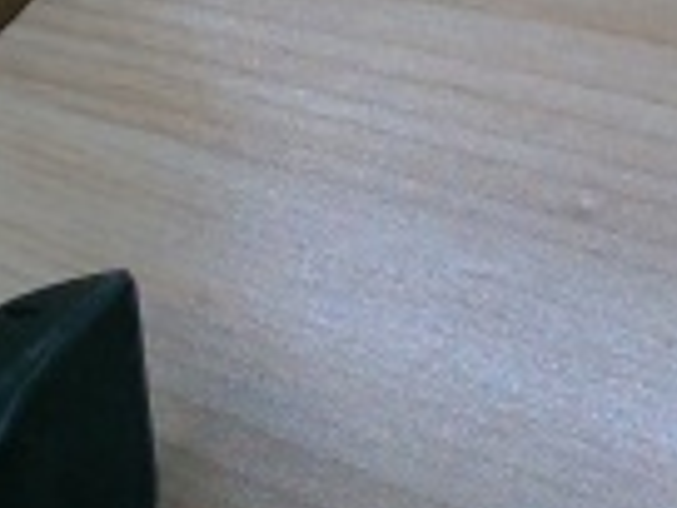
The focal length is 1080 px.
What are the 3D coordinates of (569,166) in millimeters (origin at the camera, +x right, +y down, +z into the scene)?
(26, -10, 117)

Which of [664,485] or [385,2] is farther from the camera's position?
[385,2]

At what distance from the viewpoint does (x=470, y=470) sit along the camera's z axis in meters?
0.101

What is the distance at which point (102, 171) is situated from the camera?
0.405 feet

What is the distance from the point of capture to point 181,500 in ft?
0.339

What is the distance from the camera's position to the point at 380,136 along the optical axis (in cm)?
12.2

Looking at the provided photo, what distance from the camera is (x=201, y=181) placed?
0.121 meters

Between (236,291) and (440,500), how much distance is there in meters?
0.031

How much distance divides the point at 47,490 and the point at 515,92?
0.071 metres

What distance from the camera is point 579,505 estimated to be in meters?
0.098

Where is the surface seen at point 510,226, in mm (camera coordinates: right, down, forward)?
(19, -3, 114)

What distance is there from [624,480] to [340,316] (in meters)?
0.033

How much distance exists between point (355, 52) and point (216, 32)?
1.7cm

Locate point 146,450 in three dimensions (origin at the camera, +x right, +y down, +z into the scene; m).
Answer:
(-0.016, 0.017, 0.093)

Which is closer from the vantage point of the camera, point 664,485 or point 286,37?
point 664,485

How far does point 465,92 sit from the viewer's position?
0.124 m

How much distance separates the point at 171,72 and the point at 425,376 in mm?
49

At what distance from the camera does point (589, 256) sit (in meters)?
0.111

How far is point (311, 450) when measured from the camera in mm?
104

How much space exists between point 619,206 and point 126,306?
5.4 cm
